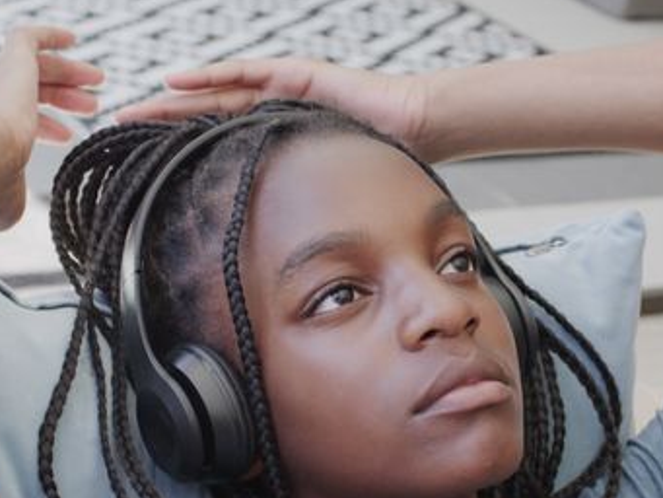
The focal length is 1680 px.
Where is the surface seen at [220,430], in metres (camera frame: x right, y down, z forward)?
(-0.06, 0.10, 0.97)

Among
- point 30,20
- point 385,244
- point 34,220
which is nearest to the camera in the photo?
point 385,244

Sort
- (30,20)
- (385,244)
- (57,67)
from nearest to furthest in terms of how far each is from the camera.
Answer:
1. (385,244)
2. (57,67)
3. (30,20)

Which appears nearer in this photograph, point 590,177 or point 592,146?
point 592,146

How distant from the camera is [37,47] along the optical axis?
1210mm

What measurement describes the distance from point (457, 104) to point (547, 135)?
0.23 ft

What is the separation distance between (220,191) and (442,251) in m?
0.14

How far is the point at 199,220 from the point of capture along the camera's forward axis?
105 cm

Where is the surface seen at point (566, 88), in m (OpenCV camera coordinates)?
(0.18, -0.12, 1.25)

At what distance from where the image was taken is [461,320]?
3.16 ft

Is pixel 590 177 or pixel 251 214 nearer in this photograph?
pixel 251 214

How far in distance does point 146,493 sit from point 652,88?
0.49m

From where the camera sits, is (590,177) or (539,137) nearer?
(539,137)

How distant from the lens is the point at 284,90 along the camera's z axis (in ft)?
4.11

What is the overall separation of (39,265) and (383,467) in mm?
1719

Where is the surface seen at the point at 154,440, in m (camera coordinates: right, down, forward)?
(-0.11, 0.11, 1.01)

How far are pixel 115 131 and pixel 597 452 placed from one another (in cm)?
42

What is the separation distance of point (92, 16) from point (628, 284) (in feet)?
9.41

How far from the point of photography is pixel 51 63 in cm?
123

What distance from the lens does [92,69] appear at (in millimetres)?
1258

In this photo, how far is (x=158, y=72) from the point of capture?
3587 millimetres

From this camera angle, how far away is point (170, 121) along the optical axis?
1.18m

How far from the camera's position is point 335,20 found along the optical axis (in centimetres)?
417
